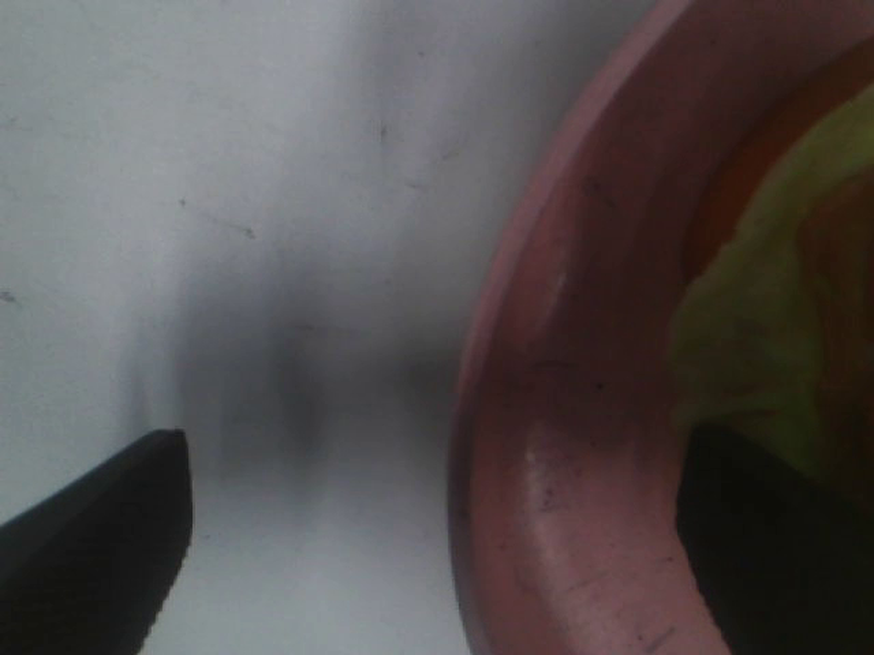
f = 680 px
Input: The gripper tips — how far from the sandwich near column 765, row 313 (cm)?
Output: About 6.1 cm.
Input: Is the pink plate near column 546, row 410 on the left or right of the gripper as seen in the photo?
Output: Right.
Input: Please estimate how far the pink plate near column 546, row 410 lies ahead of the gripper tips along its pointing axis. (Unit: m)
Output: About 0.006 m.
